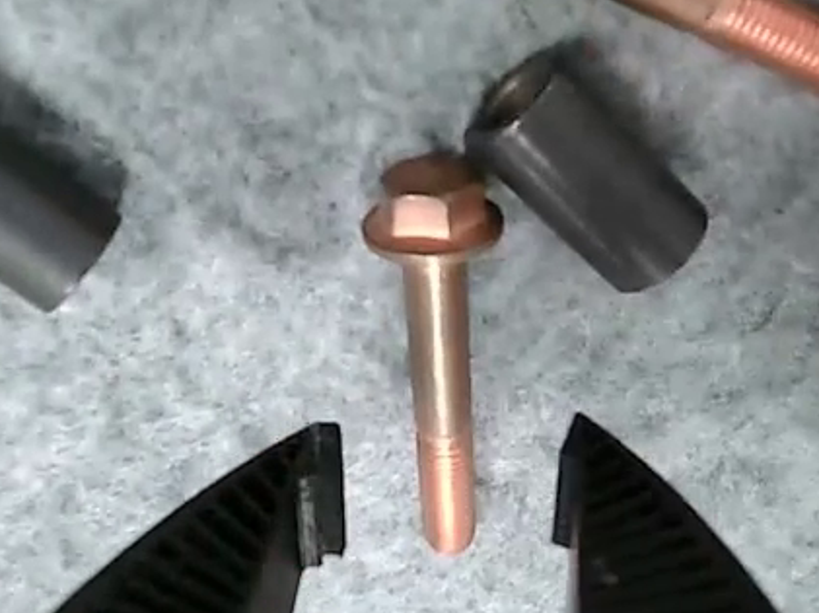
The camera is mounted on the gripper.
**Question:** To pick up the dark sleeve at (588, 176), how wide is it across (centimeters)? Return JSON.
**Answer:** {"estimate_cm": 1.8}

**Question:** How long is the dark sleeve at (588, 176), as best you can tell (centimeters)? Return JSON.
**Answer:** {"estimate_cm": 3.8}

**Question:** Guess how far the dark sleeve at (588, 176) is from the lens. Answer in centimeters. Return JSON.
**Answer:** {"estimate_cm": 12.2}

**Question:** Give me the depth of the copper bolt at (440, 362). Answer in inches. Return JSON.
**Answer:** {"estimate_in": 5.3}

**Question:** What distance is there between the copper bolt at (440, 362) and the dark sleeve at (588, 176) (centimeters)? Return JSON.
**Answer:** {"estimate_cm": 3.5}

